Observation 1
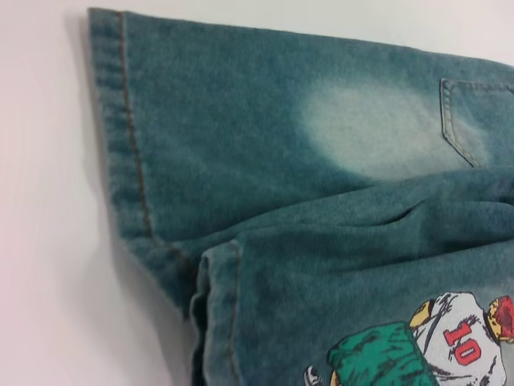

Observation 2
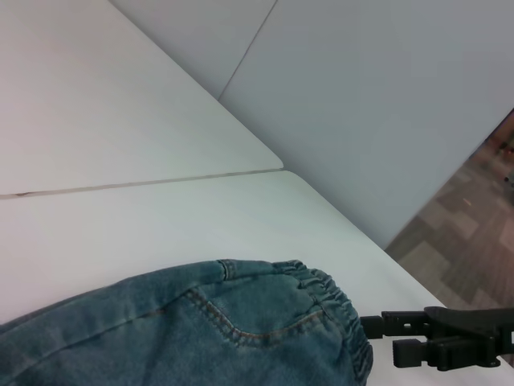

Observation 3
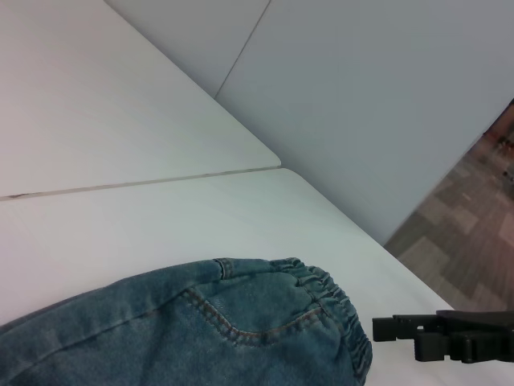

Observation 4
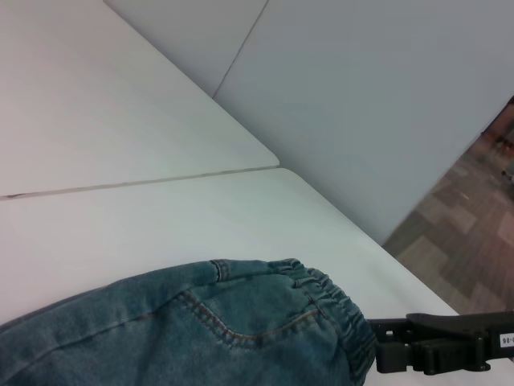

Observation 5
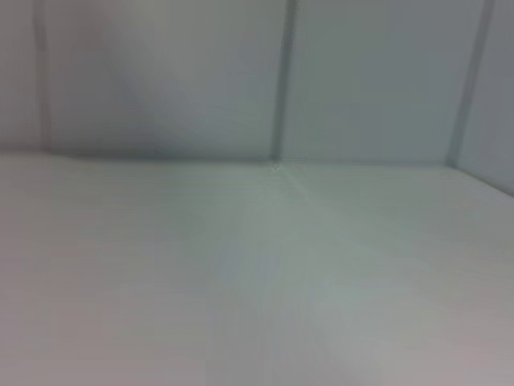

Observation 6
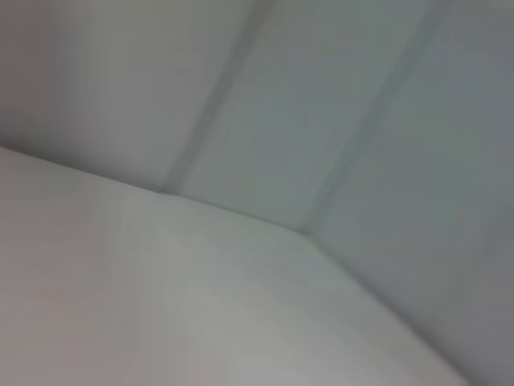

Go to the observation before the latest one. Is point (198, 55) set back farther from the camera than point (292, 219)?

yep

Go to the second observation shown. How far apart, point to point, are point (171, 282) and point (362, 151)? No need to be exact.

47 cm

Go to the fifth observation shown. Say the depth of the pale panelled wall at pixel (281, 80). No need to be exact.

81 cm

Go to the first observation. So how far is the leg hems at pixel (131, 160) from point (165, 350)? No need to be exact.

8 cm

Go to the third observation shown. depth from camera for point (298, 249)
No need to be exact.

56 cm

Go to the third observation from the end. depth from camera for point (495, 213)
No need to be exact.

414 cm

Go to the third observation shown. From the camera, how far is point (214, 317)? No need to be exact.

35 cm

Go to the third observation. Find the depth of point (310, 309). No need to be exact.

37 cm

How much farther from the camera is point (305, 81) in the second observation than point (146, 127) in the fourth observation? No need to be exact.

16 cm

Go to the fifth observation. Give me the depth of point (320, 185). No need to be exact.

79 cm

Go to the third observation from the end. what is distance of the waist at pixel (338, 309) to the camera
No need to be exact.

38 cm

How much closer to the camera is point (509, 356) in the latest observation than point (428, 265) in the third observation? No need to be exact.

173 cm

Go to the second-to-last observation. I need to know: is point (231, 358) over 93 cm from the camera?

nope

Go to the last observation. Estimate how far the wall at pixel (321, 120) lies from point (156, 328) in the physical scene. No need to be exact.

61 cm

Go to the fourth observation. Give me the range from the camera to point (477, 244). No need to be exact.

323 cm

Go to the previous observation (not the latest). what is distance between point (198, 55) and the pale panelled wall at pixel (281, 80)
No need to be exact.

14 cm

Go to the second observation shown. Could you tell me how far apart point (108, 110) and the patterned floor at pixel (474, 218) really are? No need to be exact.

376 cm

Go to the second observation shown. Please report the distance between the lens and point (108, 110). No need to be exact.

58 cm

